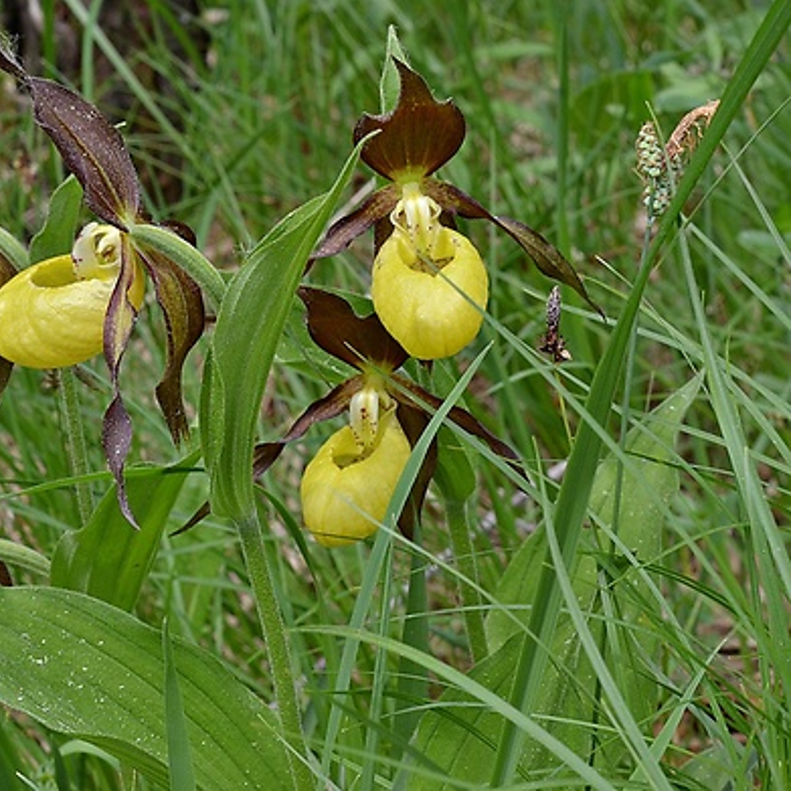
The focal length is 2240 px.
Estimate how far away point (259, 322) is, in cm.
44.5
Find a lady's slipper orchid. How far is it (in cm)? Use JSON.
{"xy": [122, 215], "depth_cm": 47.7}
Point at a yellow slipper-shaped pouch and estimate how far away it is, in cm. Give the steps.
Location: (59, 304)
Endpoints: (1, 355), (120, 251)
Size in the image = sqrt((120 - 1)**2 + (355 - 251)**2) = 158 px
True size ~ 3.4 cm
Depth = focal length * true size / size in the image = 2240 * 3.4 / 158 = 48.2 cm
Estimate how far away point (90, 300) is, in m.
0.486
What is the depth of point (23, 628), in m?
0.465
